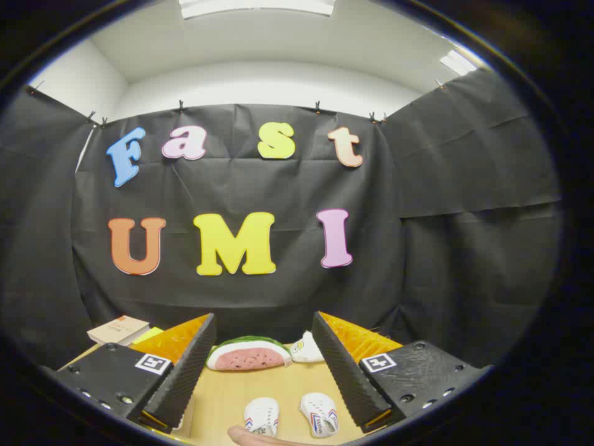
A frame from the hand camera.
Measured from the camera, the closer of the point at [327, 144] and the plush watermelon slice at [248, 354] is the plush watermelon slice at [248, 354].
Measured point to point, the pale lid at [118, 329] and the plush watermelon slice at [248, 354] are 536 mm apart.
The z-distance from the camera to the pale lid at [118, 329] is 410 mm.
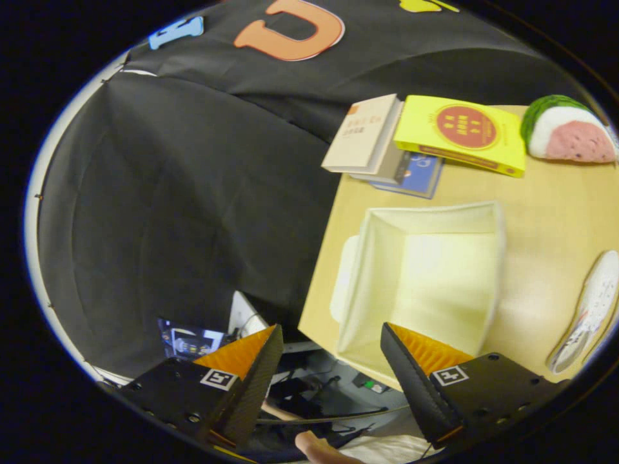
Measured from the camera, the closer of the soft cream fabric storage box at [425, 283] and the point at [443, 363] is the point at [443, 363].
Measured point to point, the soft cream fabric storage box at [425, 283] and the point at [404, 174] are 262 mm apart.
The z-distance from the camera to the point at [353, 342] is 280 mm.
